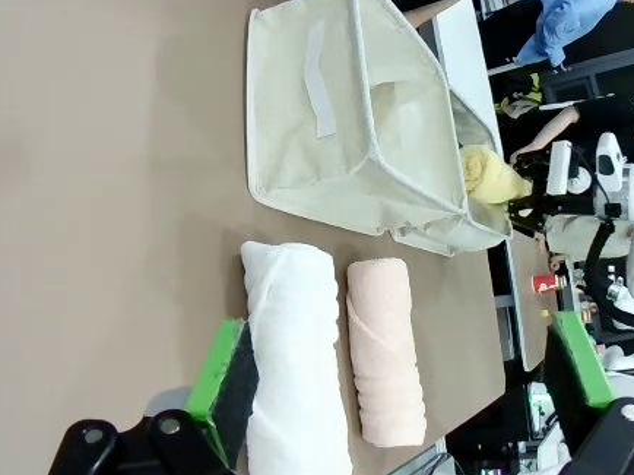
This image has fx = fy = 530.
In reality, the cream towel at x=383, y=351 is three inches wide.
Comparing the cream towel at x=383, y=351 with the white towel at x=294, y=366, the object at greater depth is the cream towel.
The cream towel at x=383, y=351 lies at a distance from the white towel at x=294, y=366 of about seven inches.
